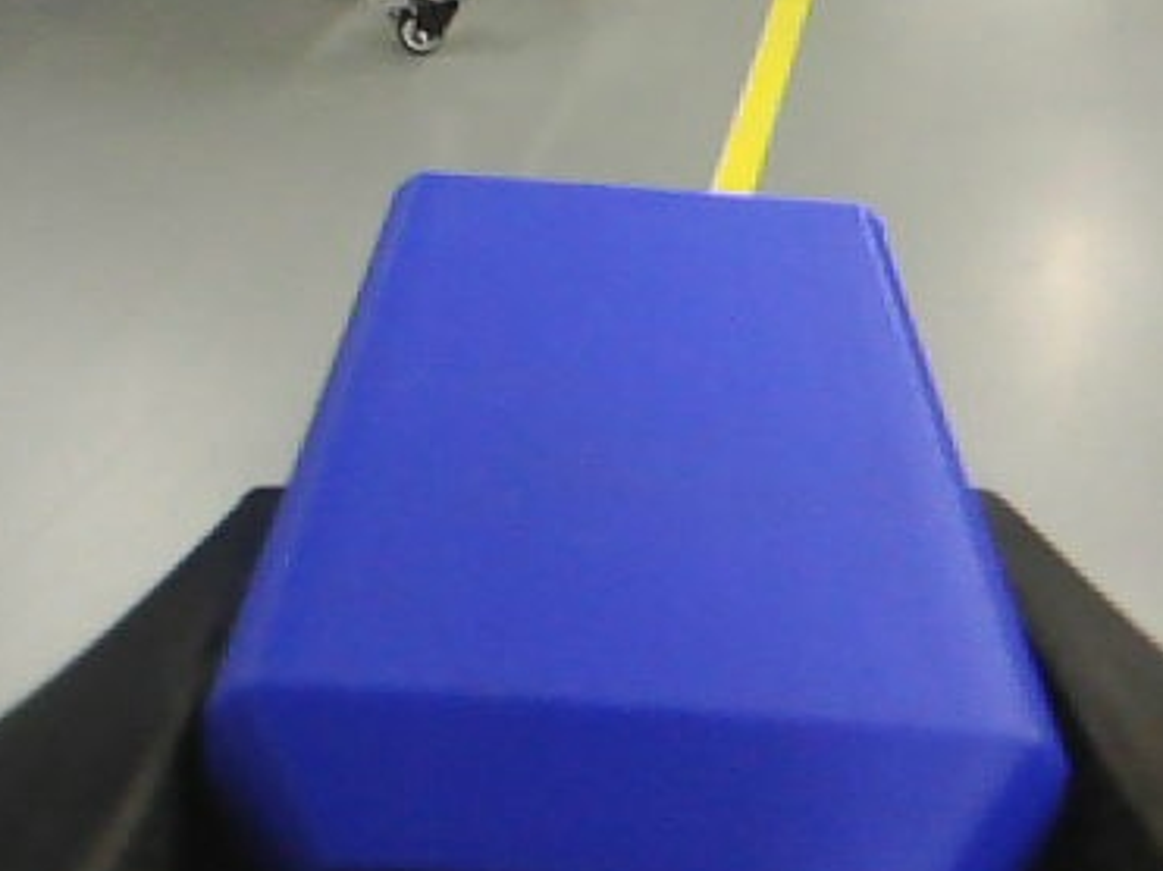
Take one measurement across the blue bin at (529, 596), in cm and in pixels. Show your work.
Physical span: about 4.6 cm
Edges: (246, 596), (1010, 596)
Span in the image = 1010 - 246 = 764 px
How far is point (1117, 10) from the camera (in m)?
2.491
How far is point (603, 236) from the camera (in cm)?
15.0
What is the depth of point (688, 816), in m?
0.080
